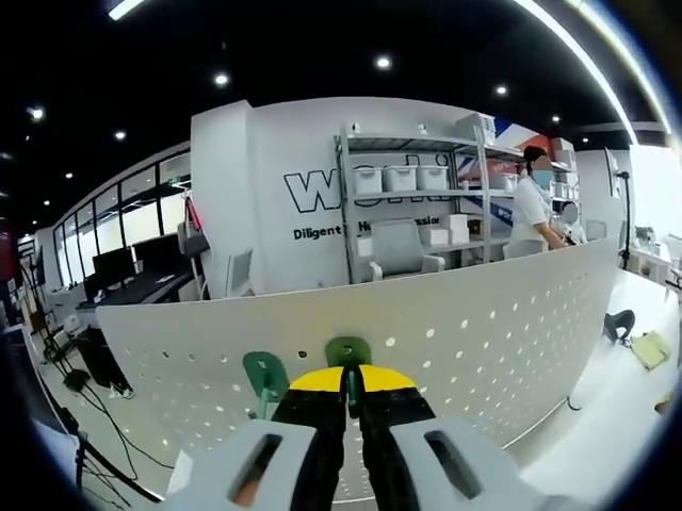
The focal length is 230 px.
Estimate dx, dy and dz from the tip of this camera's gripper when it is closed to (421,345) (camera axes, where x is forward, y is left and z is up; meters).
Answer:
(0.003, -0.049, -0.002)

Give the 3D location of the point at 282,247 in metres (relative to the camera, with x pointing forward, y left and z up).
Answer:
(2.485, 0.723, 0.149)

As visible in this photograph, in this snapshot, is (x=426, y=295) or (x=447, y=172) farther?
(x=447, y=172)

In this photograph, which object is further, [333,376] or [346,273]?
[346,273]

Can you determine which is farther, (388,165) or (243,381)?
(388,165)

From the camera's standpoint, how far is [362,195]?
1924 mm

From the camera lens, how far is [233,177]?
2.007 metres

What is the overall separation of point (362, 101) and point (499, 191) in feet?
6.327

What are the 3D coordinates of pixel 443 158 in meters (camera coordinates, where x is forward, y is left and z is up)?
(2.496, -1.250, 1.321)

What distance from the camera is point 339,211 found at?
2486 mm

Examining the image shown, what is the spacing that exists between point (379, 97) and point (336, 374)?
3.027m

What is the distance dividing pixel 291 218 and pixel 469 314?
2.459 metres

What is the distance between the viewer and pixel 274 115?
214.3 cm

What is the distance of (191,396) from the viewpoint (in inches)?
4.69

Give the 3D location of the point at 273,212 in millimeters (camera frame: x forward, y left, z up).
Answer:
(2390, 820, 540)

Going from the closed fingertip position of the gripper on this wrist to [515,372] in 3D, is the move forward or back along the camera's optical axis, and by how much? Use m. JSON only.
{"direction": "forward", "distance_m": 0.031}

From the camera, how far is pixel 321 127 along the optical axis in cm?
225.1

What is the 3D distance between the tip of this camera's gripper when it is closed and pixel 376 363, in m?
0.024

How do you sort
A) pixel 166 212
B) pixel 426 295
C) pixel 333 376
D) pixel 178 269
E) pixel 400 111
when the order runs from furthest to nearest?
pixel 166 212, pixel 400 111, pixel 178 269, pixel 426 295, pixel 333 376

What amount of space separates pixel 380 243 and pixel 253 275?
1379 millimetres

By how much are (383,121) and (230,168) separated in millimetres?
1825

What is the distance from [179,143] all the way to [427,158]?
3.544 metres

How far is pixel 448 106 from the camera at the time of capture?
7.741ft

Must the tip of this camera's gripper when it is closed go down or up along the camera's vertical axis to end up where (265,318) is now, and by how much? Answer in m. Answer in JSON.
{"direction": "up", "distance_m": 0.020}

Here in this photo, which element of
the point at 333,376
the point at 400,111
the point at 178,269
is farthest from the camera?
the point at 400,111

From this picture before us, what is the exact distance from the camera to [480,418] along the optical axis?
0.167 metres

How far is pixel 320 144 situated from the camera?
90.33 inches
